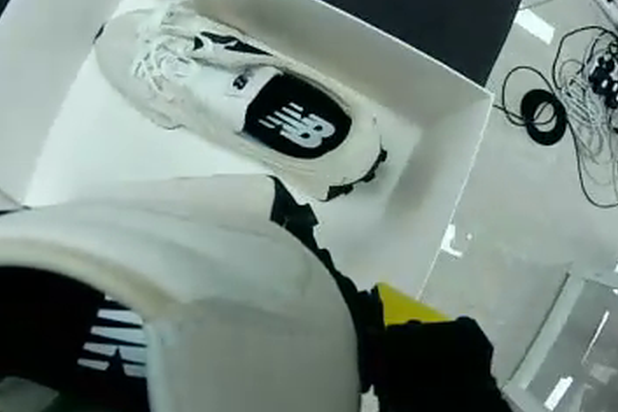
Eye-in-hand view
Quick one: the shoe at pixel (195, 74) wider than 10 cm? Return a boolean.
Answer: false
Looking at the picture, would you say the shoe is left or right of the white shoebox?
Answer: right
